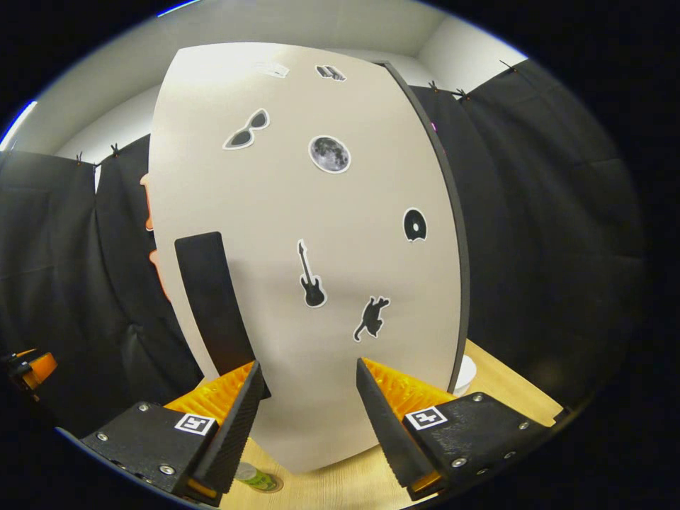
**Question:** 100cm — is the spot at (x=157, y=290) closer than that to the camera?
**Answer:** yes

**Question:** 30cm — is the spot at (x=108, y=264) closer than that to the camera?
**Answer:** no

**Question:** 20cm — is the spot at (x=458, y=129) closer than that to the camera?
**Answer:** no

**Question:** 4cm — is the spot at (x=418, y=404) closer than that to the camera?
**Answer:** no

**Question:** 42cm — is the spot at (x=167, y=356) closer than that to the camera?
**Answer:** no

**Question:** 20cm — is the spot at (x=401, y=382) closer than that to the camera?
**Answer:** yes

